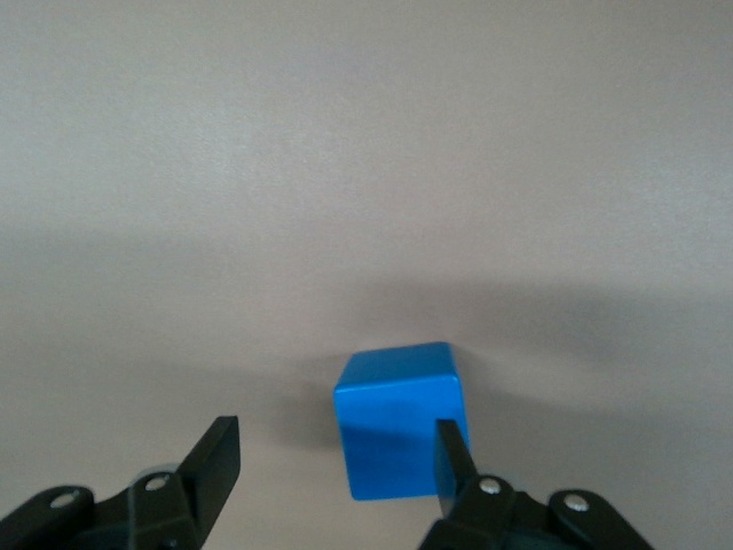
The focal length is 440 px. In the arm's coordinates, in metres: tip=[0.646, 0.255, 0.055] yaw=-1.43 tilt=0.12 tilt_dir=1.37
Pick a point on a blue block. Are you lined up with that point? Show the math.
Blue block: pixel (393, 392)
Spot straight below the gripper: (342, 431)
Gap right in the image ≈ 0.019 m
Gap up in the image ≈ 0.016 m
Image right, in the arm's axes = (cos(yaw), sin(yaw)) = (cos(-1.43), sin(-1.43)) = (0.140, -0.990)
Image up, in the arm's axes = (-sin(yaw), cos(yaw)) = (0.990, 0.140)
Move = gap right × image right + gap up × image up = 0.019 × (0.140, -0.990) + 0.016 × (0.990, 0.140) = (0.018, -0.017) m
New position = tip + move = (0.646, 0.255) + (0.018, -0.017) = (0.664, 0.238) m
Distance to move = √(0.018² + (-0.017)²) = 0.025 m
Lined up (within 0.02 m)? 0.025 ≥ 0.02, so no
